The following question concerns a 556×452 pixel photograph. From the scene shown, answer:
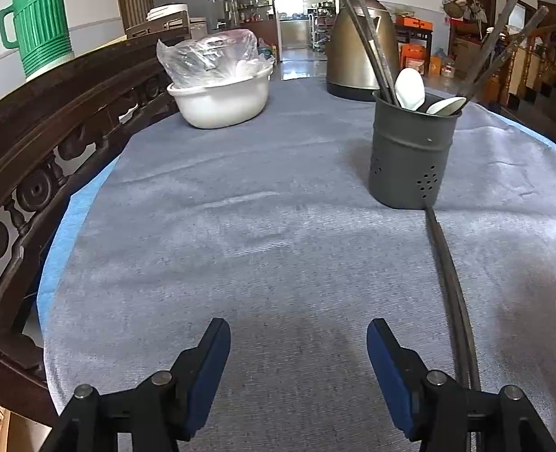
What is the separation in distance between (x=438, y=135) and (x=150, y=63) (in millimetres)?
659

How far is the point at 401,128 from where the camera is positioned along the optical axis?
0.658ft

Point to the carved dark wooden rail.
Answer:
(25,168)

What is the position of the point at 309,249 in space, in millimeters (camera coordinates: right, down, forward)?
(26, 19, 225)

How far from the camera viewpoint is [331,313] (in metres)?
0.181

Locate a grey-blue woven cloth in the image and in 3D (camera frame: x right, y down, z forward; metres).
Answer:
(252,236), at (-0.022, 0.009, 0.241)

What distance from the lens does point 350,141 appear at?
360 millimetres

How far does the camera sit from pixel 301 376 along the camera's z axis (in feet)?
0.496

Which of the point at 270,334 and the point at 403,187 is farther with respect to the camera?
the point at 403,187

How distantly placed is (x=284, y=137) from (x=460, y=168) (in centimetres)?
24.5

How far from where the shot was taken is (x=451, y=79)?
10.768ft

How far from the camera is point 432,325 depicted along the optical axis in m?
0.163

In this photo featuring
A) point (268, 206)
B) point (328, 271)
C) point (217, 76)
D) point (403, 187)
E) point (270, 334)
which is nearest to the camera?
point (270, 334)

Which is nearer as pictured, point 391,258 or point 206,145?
point 391,258

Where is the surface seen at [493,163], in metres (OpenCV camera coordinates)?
(0.308, -0.100, 0.309)

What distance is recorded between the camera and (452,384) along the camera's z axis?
0.062 m

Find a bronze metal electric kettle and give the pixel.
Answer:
(358, 55)

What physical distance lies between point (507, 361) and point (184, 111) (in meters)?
0.523

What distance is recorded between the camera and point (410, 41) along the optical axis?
3.109 m

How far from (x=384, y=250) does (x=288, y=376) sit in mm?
127
